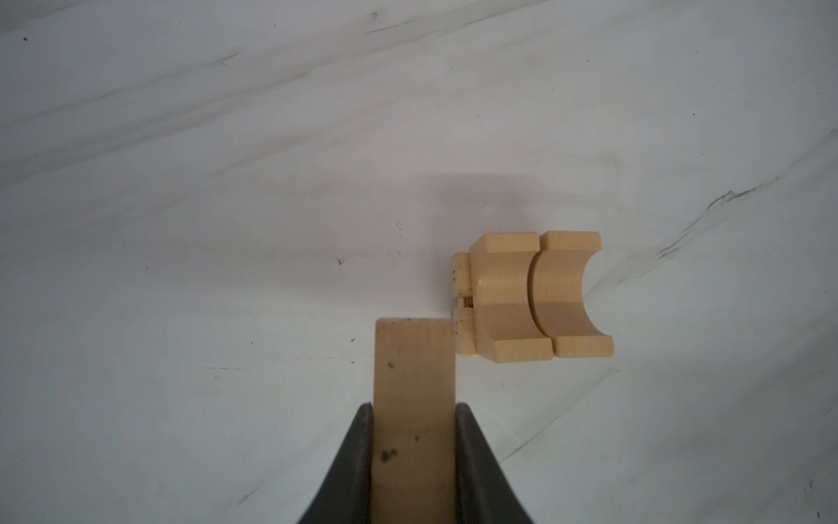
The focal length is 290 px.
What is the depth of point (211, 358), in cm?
19.5
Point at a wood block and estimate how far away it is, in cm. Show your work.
Pixel: (414, 357)
Endpoints: (374, 421), (454, 421)
Size in the image = 454 - 374 = 80 px
Physical size: about 2.2 cm
Depth = focal length * physical size / size in the image = 290 * 2.2 / 80 = 8.0 cm
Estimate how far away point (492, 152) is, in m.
0.240
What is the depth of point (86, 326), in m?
0.192
